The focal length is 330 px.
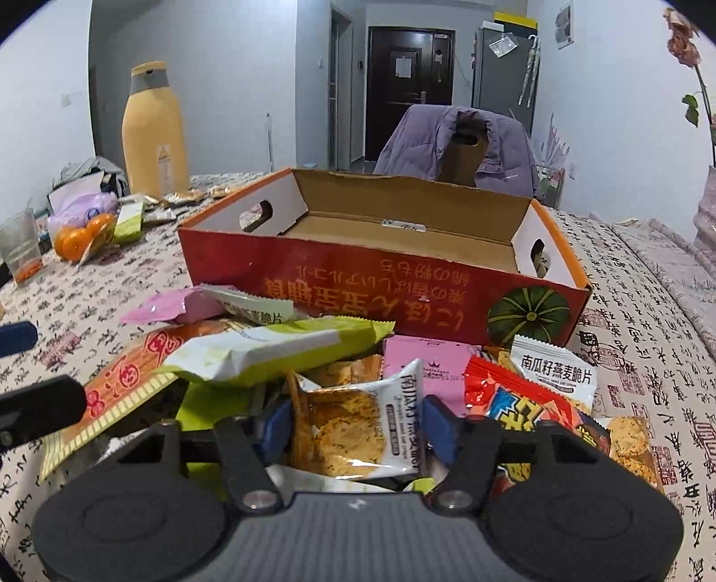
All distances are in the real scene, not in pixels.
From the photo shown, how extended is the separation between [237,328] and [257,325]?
0.044 ft

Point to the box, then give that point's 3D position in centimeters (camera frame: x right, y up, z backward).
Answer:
[385,273], at (1.7, 3.3, -21.7)

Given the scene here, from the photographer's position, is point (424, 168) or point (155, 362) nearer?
point (155, 362)

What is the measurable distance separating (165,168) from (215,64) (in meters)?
2.654

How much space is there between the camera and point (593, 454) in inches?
2.45

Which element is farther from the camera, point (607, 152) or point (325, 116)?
point (325, 116)

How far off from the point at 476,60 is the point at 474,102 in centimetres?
41.1

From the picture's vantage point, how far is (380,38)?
327.4cm

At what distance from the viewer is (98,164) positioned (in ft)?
5.583

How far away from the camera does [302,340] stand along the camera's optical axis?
0.166 metres

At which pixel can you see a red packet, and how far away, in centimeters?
(528, 399), 14.4 centimeters

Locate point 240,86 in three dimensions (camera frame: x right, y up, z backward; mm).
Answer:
(-1023, 2036, -2190)

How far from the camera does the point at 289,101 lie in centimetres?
224.1

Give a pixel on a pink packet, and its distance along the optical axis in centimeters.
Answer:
(432, 363), 19.8 centimeters

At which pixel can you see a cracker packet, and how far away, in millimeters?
(354, 425), 135 millimeters

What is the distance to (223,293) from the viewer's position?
195 mm

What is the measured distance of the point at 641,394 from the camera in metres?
0.195

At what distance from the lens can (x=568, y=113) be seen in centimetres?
142.9

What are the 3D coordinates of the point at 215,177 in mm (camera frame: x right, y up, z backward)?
(-356, 361, -711)

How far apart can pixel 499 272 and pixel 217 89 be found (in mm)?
3180

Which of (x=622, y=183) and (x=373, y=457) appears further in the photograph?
(x=622, y=183)

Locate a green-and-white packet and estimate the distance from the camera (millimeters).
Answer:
(278, 347), 147 millimeters
